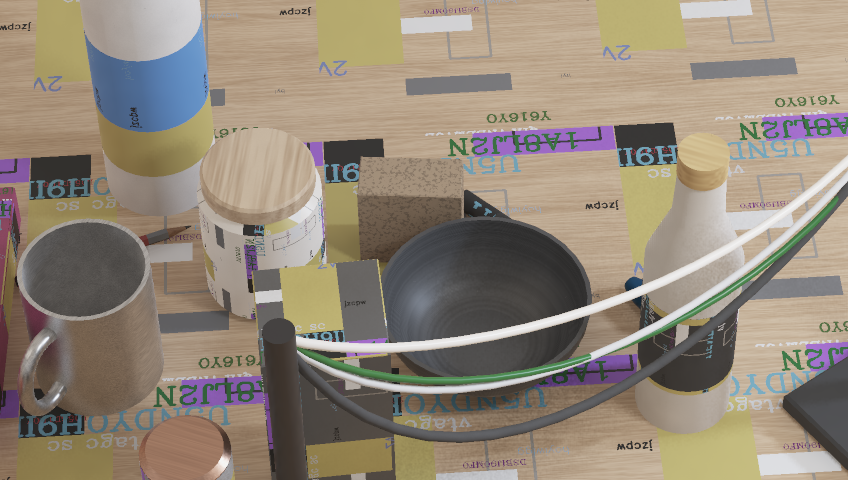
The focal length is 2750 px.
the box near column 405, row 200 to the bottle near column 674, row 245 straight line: 0.23 m
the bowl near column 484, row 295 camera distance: 1.81 m
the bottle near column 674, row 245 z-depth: 1.62 m
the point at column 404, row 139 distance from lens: 1.91 m
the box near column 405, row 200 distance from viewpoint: 1.79 m
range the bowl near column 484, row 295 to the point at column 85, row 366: 0.27 m
